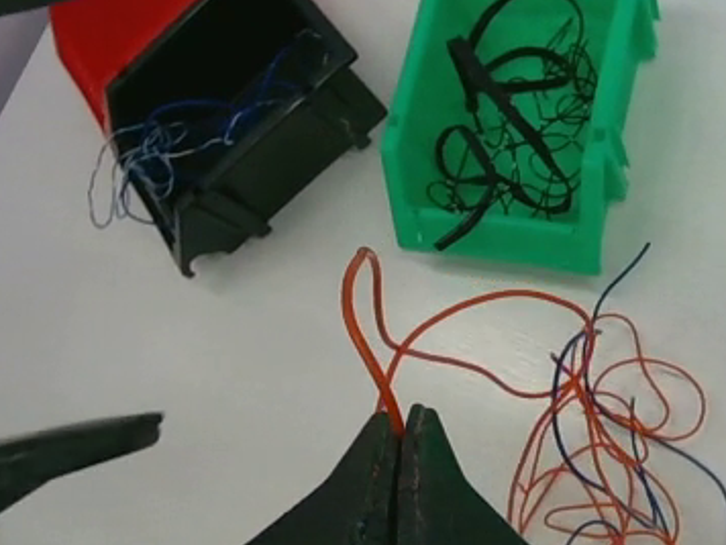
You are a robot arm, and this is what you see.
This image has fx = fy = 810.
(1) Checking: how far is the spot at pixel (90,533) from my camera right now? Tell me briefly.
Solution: Close to 542 mm.
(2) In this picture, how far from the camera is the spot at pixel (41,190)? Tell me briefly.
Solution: 654 mm.
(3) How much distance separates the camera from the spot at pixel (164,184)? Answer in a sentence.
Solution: Its depth is about 536 mm.
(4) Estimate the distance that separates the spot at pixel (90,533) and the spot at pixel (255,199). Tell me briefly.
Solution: Estimated: 248 mm.
